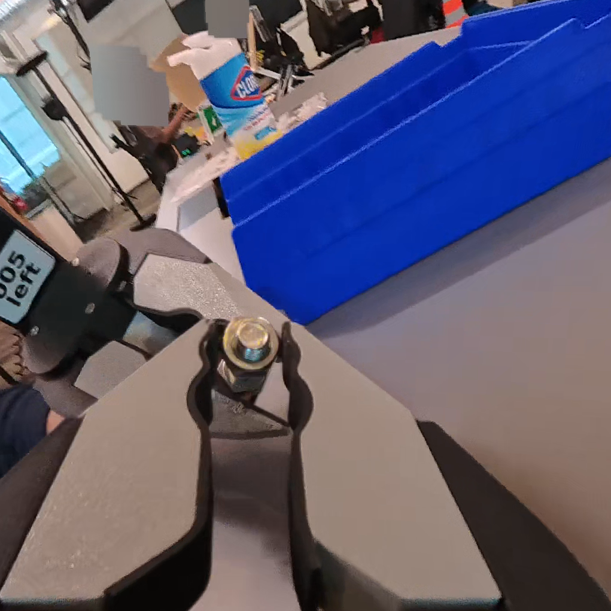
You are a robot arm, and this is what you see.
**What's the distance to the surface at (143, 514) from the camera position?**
68 mm.

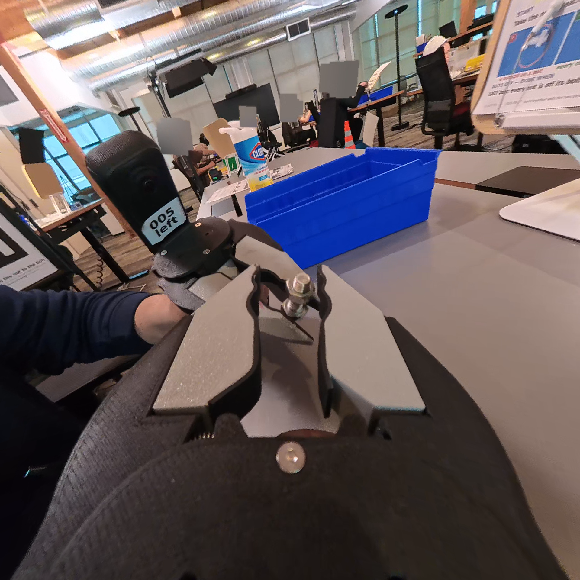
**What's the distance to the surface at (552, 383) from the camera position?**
172 mm.

